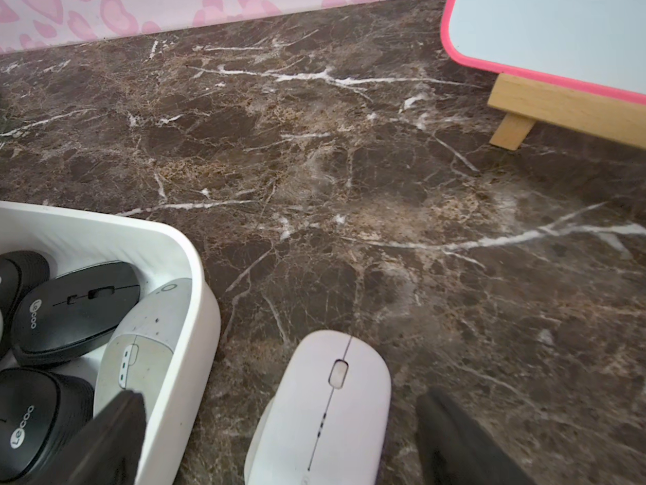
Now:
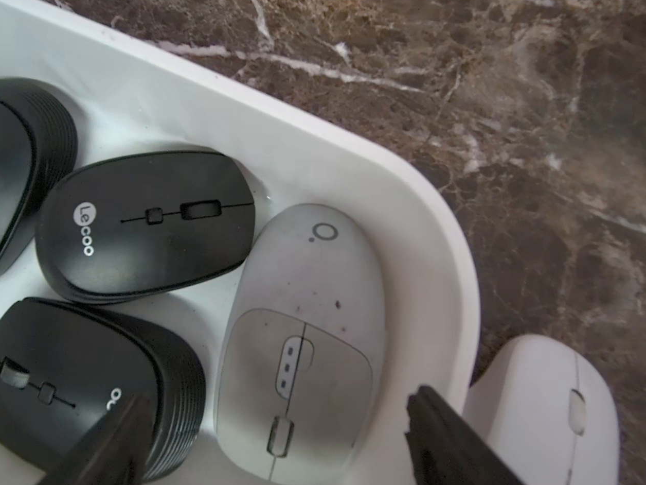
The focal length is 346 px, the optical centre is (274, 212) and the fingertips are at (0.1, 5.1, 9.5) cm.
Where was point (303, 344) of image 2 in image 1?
[133, 348]
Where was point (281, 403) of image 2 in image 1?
[120, 391]
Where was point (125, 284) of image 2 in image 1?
[51, 343]
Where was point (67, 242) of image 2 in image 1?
[24, 324]
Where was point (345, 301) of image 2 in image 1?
[162, 317]
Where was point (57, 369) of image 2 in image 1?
[2, 401]
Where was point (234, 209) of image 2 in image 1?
[122, 290]
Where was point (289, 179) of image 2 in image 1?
[158, 266]
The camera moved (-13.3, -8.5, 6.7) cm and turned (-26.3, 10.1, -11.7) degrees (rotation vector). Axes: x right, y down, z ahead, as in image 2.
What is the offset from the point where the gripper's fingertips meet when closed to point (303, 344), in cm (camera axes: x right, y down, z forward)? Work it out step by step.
In image 1: (133, 348)
Lens distortion: small
With the camera's turn undone = (133, 348) rotated by (26.3, -10.1, 11.7) degrees = (55, 149)
Shift in x = 55 - 303 = -248 px
Pixels from centre = 55 - 274 = -219 px
Depth = (focal length * move right - pixels from centre * move ahead) / shift = (346 * (-13.3) - (-219) * 6.7) / (-248) = (-4601.8 - (-1467.3)) / (-248) = -3134.5 / (-248) = 12.6 cm
Right of the camera: about 1.1 cm
Down from the camera: about 4.5 cm
From the fingertips = (right, down, depth) - fingertips = (1.1, 4.5, 12.6) - (0.1, 5.1, 9.5) = (1.0, -0.6, 3.1) cm
Between the fingers? no
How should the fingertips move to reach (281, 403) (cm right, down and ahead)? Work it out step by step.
In image 1: (120, 391)
Lens distortion: small
With the camera's turn undone = (120, 391) rotated by (26.3, -10.1, 11.7) degrees = (42, 188)
Shift in x = 42 - 281 = -239 px
Pixels from centre = 42 - 274 = -232 px
Depth = (focal length * move right - pixels from centre * move ahead) / shift = (346 * (-13.3) - (-232) * 6.7) / (-239) = (-4601.8 - (-1554.4)) / (-239) = -3047.4 / (-239) = 12.8 cm
Right of the camera: about 0.3 cm
Down from the camera: about 6.6 cm
From the fingertips = (right, down, depth) - fingertips = (0.3, 6.6, 12.8) - (0.1, 5.1, 9.5) = (0.2, 1.5, 3.3) cm
Between the fingers? no
